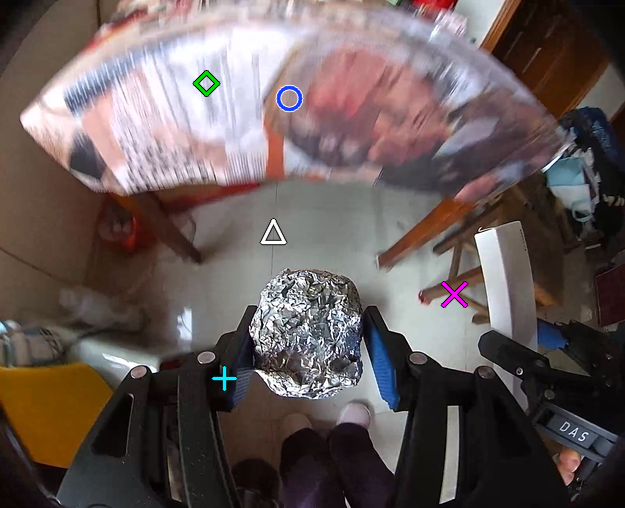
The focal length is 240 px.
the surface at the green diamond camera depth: 0.18 m
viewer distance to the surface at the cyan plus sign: 0.07 m
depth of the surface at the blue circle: 0.21 m
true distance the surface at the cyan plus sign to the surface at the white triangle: 0.80 m
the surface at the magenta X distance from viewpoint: 0.75 m
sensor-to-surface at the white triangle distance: 0.85 m
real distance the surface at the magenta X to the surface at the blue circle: 0.82 m
